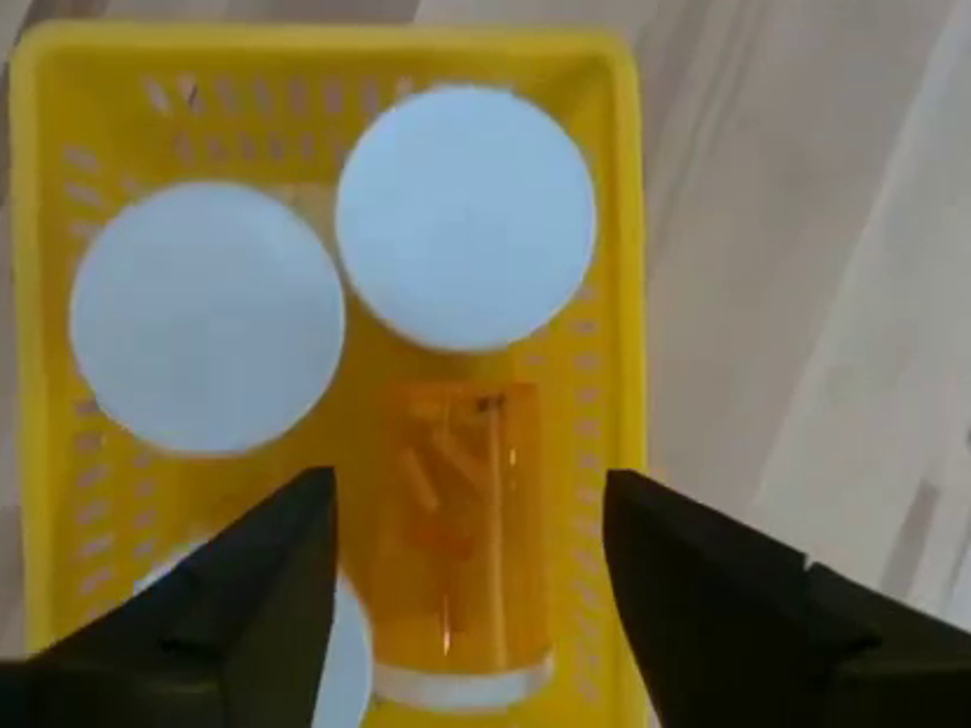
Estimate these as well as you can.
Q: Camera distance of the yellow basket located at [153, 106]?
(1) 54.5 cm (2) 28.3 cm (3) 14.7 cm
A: (3)
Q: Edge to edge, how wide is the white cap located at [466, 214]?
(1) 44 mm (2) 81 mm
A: (1)
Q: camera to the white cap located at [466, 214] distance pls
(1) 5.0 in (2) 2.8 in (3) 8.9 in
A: (1)
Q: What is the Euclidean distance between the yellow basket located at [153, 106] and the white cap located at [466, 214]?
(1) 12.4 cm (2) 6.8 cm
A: (2)
